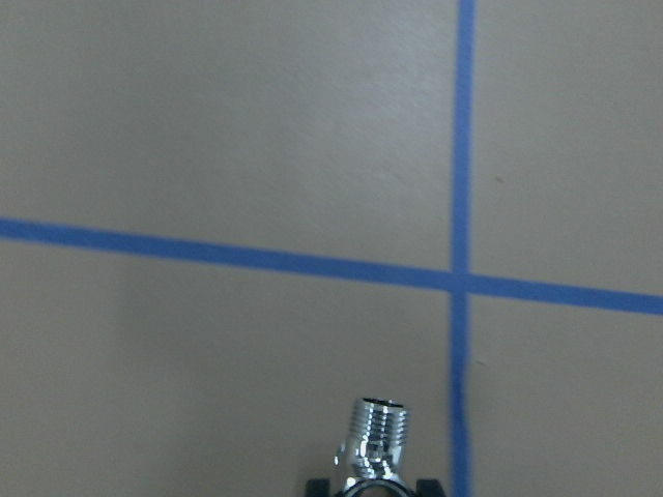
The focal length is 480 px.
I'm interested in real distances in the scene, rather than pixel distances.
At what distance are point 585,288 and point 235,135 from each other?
0.667 feet

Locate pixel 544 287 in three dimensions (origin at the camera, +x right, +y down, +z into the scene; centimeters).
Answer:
(11.3, 2.2, 25.3)

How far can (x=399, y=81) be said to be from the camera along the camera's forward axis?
266 mm

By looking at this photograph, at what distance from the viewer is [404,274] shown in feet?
0.819

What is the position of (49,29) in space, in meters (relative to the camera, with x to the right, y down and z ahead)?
(-0.153, -0.118, 0.258)

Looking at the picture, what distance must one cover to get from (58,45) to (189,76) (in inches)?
2.84

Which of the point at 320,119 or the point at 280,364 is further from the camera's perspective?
the point at 320,119

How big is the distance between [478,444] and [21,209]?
0.256m

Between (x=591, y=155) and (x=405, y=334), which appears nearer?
(x=405, y=334)

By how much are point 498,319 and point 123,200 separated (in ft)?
0.667

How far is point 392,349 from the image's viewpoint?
0.780 ft

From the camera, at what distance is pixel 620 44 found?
0.908 ft

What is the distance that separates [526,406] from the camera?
236 millimetres

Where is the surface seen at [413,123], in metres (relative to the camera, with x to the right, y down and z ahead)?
(0.045, -0.067, 0.261)

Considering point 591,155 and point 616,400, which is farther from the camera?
point 591,155

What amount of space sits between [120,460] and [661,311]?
0.286 metres

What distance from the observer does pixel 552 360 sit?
0.808 feet

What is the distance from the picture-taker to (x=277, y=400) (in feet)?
0.769

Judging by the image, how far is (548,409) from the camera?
24.1 cm

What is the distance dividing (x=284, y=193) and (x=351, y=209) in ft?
0.119

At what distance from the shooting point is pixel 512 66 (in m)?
0.270
